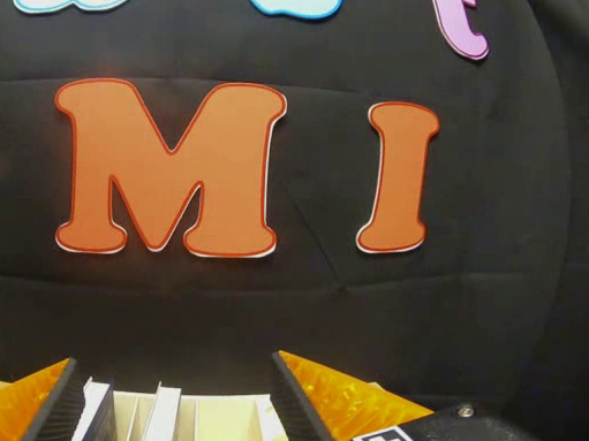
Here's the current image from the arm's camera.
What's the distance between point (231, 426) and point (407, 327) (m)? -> 0.438 m
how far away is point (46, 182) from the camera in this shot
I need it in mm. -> 513 mm
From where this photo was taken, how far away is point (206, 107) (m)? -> 0.546 m
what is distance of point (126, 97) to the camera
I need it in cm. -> 51.2 cm
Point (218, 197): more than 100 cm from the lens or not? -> No
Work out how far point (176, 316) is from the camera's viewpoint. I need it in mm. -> 630 mm
